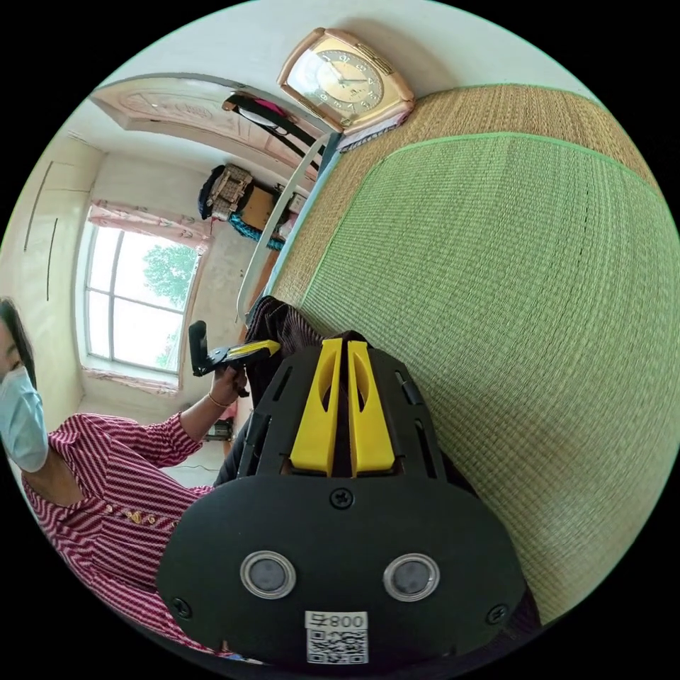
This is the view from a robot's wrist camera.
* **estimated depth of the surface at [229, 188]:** 160.8 cm
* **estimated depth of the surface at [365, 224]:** 42.1 cm
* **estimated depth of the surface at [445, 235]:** 26.0 cm
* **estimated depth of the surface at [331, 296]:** 47.0 cm
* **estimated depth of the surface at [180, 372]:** 343.4 cm
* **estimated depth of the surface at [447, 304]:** 24.7 cm
